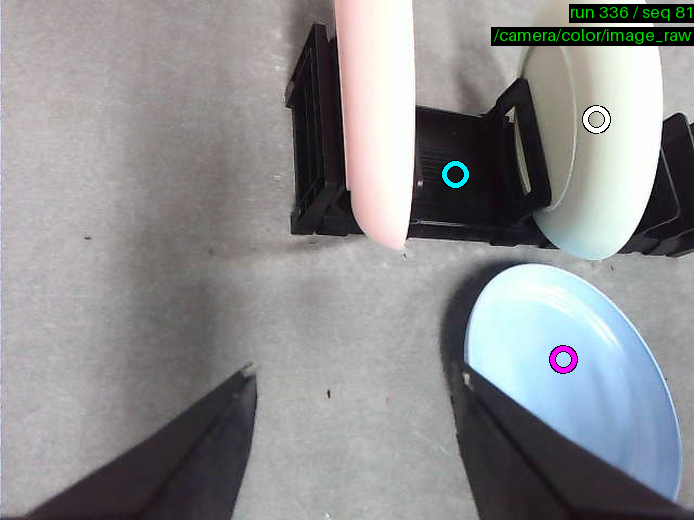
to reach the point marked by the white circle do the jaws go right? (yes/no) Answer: yes
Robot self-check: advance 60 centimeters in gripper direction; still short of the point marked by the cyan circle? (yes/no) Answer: no
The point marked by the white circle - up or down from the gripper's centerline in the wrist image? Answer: up
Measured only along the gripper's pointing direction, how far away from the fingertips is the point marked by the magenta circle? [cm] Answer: about 24.7 centimeters
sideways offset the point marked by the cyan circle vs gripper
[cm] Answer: 8.5 centimeters to the right
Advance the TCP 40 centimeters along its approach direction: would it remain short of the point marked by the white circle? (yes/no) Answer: no
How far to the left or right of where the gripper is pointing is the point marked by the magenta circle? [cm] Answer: 17.0 centimeters to the right
